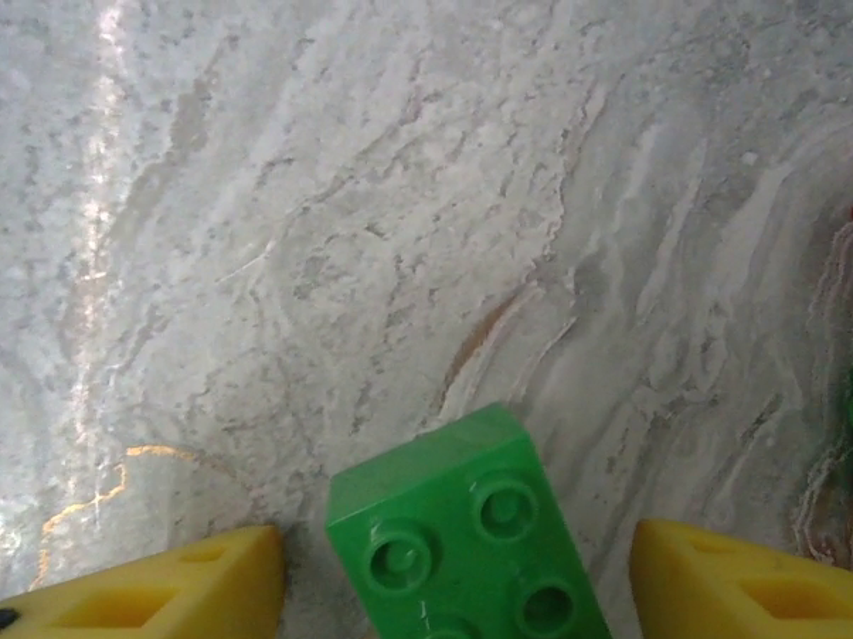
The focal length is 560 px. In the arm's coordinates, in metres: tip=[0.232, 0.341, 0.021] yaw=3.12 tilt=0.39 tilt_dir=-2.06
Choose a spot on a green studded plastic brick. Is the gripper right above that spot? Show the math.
Green studded plastic brick: at (465, 567)
Spot straight below the gripper: (458, 550)
Offset right in the image ≈ -0.002 m
Offset up in the image ≈ 0.005 m (measured in the arm's xy plane; from this camera angle, the point appears below the landing spot)
Image right, in the arm's axes = (cos(yaw), sin(yaw)) = (cos(3.12), sin(3.12)) = (-1.000, 0.022)
Image up, in the arm's axes = (-sin(yaw), cos(yaw)) = (-0.022, -1.000)
Move = offset right × image right + offset up × image up = -0.002 × (-1.000, 0.022) + 0.005 × (-0.022, -1.000) = (0.002, -0.005) m
New position = tip + move = (0.232, 0.341) + (0.002, -0.005) = (0.234, 0.336) m
Distance to move = √(0.002² + (-0.005)²) = 0.005 m
Lined up (within 0.02 m)? 0.005 < 0.02, so yes
